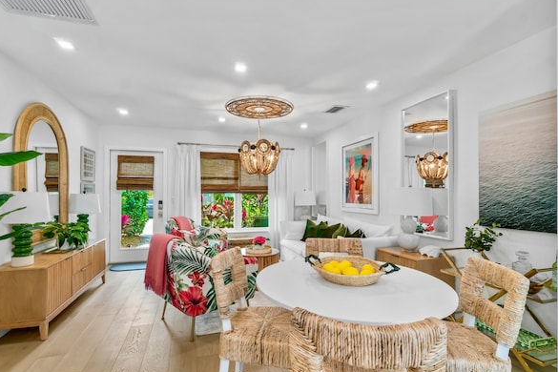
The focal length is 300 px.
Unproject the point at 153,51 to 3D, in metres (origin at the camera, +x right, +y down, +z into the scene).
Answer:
(-1.11, -1.18, 2.61)

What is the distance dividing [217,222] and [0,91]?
396 centimetres

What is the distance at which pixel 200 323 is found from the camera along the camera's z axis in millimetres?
2931

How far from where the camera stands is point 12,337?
2.56m

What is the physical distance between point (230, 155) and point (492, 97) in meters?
4.35

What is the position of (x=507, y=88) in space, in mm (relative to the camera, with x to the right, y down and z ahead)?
(1936, -827, 2601)

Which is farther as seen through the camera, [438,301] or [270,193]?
[270,193]

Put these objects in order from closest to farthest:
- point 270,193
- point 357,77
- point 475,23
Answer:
point 475,23 < point 357,77 < point 270,193

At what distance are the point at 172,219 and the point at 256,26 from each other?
10.4 ft

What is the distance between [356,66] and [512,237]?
79.9 inches

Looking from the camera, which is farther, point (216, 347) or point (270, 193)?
point (270, 193)

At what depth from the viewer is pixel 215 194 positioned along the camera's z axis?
5979 mm

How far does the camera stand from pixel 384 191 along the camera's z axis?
422 centimetres

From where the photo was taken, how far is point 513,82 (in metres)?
2.56

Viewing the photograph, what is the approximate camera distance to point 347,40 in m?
2.46

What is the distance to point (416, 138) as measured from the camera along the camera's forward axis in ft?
11.7

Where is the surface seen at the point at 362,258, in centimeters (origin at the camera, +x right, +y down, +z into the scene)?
(57, 50, 206)

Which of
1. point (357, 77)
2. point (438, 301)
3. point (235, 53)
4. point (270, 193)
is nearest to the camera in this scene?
point (438, 301)

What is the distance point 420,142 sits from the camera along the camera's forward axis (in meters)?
3.52

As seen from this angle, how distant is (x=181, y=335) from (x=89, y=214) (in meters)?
2.17

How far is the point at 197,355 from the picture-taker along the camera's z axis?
7.69ft

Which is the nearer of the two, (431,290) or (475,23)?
(431,290)

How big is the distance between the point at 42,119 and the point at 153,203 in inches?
99.9
